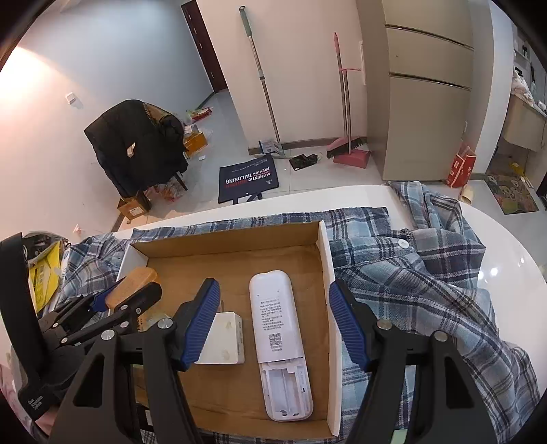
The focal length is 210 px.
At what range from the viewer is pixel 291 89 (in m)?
1.175

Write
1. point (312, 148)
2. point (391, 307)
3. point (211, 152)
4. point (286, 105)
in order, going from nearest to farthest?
point (391, 307), point (286, 105), point (312, 148), point (211, 152)

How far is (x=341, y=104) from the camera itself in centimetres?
121.2

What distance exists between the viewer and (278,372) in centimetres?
14.4

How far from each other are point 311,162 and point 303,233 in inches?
52.41

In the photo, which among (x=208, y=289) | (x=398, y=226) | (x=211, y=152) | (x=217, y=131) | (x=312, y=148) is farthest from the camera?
(x=217, y=131)

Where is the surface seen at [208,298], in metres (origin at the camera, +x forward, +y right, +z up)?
(0.095, -0.031, -0.034)

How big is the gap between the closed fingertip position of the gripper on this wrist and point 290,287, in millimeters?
61

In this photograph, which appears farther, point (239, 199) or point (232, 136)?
point (232, 136)

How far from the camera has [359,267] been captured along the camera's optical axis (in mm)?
184

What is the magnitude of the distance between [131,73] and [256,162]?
1936 mm

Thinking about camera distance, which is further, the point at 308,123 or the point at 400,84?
the point at 308,123

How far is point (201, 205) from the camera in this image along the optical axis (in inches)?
57.05

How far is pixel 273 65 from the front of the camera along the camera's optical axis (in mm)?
1041

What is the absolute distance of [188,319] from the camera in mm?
76

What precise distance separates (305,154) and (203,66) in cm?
329.8

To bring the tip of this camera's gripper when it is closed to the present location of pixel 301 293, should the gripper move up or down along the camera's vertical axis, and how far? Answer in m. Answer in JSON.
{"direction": "down", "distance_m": 0.025}

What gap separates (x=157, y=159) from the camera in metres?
1.143

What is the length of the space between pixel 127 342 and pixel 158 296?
11.6 centimetres

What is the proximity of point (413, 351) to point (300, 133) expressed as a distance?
160.2 cm

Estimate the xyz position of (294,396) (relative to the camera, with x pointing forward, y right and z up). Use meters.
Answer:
(0.131, 0.018, -0.138)

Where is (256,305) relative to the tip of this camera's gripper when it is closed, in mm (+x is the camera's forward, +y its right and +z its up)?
(49, -15, -32)

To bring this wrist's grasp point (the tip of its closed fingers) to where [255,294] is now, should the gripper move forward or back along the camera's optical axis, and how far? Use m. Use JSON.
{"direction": "forward", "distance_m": 0.056}

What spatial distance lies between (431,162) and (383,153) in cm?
33.2

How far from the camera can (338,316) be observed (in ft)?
0.310

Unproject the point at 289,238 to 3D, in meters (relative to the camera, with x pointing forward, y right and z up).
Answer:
(0.206, 0.016, -0.010)

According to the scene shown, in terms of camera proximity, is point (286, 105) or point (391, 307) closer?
point (391, 307)
